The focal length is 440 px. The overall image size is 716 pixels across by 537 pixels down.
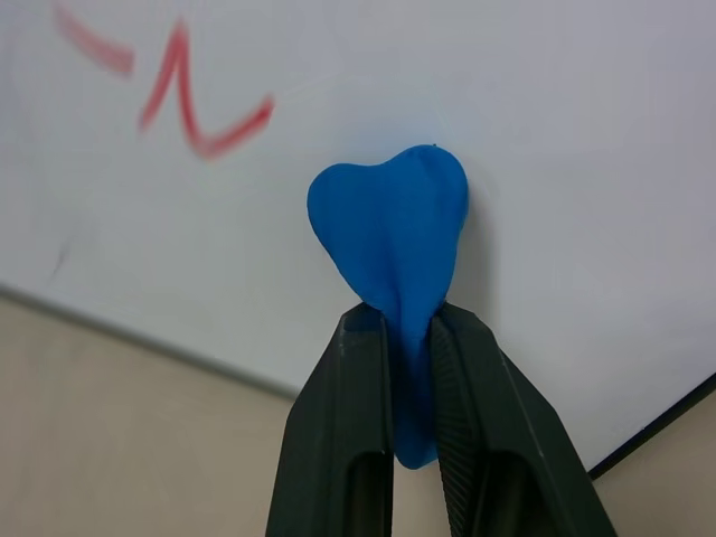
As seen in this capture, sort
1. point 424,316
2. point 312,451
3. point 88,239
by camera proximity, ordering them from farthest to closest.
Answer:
point 88,239, point 424,316, point 312,451

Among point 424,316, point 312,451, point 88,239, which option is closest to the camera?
point 312,451

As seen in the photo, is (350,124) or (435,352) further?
(350,124)

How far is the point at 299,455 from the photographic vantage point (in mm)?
61

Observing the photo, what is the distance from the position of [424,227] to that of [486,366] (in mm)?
35

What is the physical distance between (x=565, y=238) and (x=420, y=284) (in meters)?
0.04

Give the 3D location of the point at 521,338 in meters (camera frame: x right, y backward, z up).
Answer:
(0.047, -0.123, -0.020)

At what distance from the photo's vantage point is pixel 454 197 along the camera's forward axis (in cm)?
9.7

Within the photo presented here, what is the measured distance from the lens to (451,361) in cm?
7.2

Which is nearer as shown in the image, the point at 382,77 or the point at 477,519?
the point at 477,519

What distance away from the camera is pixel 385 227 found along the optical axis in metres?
0.10

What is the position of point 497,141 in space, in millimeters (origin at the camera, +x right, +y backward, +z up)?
(35, -105, 30)

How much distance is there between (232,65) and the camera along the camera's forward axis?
0.400ft

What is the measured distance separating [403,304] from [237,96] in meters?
0.08

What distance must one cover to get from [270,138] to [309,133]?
1.3 cm

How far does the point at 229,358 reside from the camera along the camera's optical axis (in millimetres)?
176

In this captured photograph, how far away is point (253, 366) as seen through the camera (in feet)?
0.57

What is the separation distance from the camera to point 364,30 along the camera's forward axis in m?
0.10

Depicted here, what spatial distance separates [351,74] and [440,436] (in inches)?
3.42

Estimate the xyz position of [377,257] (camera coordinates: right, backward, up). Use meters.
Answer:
(0.005, -0.094, 0.002)

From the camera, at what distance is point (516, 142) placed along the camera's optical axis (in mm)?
104

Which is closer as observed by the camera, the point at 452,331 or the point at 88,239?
the point at 452,331

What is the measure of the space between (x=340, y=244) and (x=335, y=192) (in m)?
0.01
